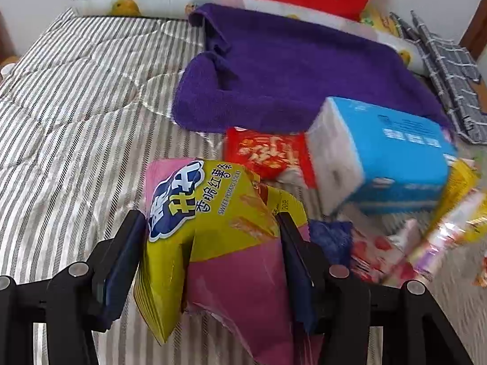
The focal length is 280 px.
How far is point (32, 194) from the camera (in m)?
0.176
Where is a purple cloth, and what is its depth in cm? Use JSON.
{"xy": [266, 73], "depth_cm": 31.1}
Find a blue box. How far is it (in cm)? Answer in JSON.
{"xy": [383, 160], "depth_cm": 17.0}
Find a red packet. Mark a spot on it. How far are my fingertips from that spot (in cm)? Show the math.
Where the fingertips would meet: at (208, 218), depth ≈ 13.1 cm
Red packet: at (281, 158), depth ≈ 20.6 cm
Forward = object depth - fingertip depth = 20.6 - 13.1 = 7.5 cm
Right of the fingertips ≈ 5.6 cm
Down from the fingertips ≈ -2.6 cm
Straight-line distance = √(forward² + right² + down²) = √(7.5² + 5.6² + (-2.6)²) = 9.7 cm
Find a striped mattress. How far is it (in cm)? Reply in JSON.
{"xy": [46, 176], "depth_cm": 18.9}
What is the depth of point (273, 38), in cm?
36.9
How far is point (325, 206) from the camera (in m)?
0.206
